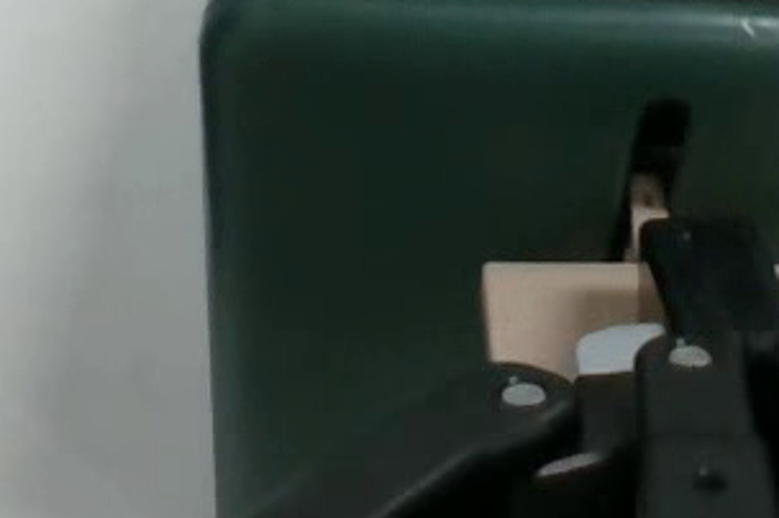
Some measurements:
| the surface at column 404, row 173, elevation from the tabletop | 13.2 centimetres |
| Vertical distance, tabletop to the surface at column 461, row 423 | 17.5 centimetres |
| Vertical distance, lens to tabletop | 29.5 centimetres |
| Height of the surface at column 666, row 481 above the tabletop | 18.8 centimetres |
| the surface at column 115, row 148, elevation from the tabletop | 0.0 centimetres |
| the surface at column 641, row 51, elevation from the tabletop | 15.6 centimetres |
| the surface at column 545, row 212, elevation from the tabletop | 12.5 centimetres |
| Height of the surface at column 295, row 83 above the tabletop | 14.8 centimetres |
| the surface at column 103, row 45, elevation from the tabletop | 0.0 centimetres |
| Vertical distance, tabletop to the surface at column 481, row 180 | 13.1 centimetres |
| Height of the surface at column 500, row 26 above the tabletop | 15.7 centimetres |
